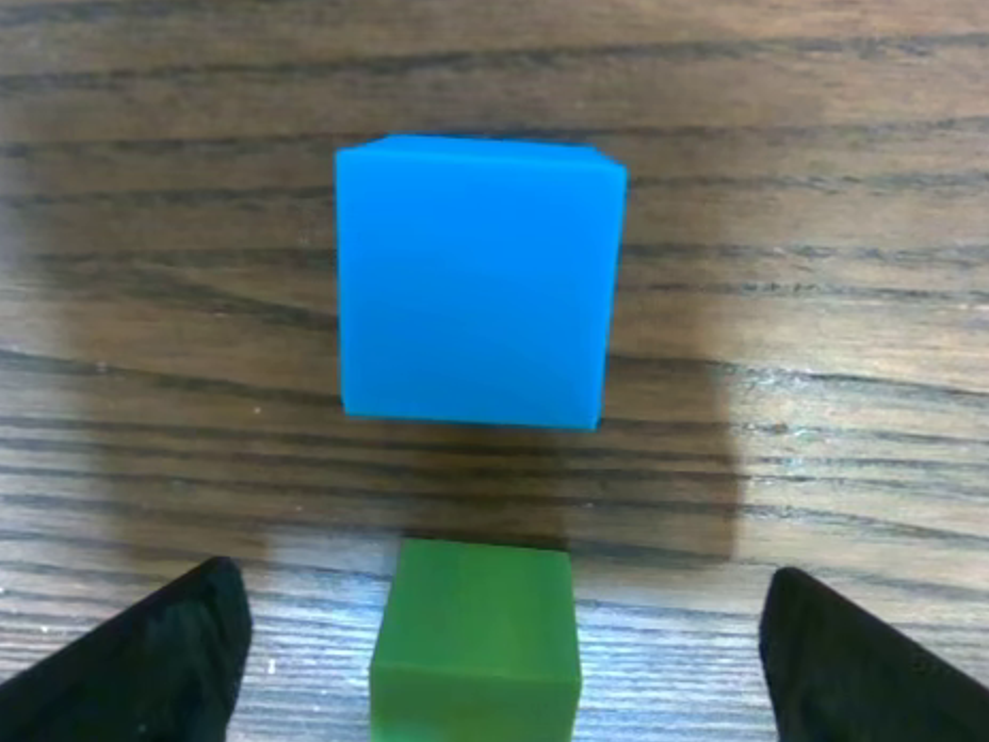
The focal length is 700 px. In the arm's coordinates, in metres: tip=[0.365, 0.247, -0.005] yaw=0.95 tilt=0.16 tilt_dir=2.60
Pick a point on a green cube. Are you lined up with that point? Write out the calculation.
Green cube: pixel (476, 619)
Going straight down, the gripper lands at: (502, 599)
Offset right in the image ~ -0.003 m
Offset up in the image ~ 0.003 m
Image right, in the arm's axes = (cos(yaw), sin(yaw)) = (cos(0.95), sin(0.95)) = (0.582, 0.813)
Image up, in the arm's axes = (-sin(yaw), cos(yaw)) = (-0.813, 0.582)
Move = offset right * image right + offset up * image up = -0.003 * (0.582, 0.813) + 0.003 * (-0.813, 0.582) = (-0.004, -0.001) m
Target = tip + move = (0.365, 0.247) + (-0.004, -0.001) = (0.361, 0.246) m
Length of the move = sqrt((-0.004)**2 + (-0.001)**2) = 0.004 m
Lined up (within 0.02 m)? 0.004 < 0.02, so yes
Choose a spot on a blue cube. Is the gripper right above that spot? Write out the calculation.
Blue cube: pixel (476, 280)
Going straight down, the gripper lands at: (502, 599)
Offset right in the image ~ -0.003 m
Offset up in the image ~ 0.049 m
Image right, in the arm's axes = (cos(yaw), sin(yaw)) = (cos(0.95), sin(0.95)) = (0.582, 0.813)
Image up, in the arm's axes = (-sin(yaw), cos(yaw)) = (-0.813, 0.582)
Move = offset right * image right + offset up * image up = -0.003 * (0.582, 0.813) + 0.049 * (-0.813, 0.582) = (-0.042, 0.026) m
Target = tip + move = (0.365, 0.247) + (-0.042, 0.026) = (0.323, 0.273) m
Length of the move = sqrt((-0.042)**2 + 0.026**2) = 0.049 m
Lined up (within 0.02 m)? 0.049 >= 0.02, so no
